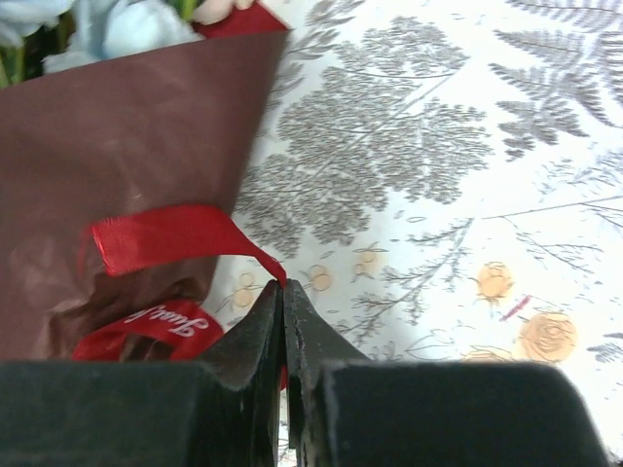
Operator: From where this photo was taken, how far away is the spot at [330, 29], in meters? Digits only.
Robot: 0.241
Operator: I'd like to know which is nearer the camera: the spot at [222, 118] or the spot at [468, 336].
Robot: spot at [222, 118]
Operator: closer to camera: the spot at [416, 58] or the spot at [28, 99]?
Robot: spot at [28, 99]
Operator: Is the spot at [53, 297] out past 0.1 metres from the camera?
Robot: yes
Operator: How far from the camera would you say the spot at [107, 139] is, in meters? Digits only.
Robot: 0.186
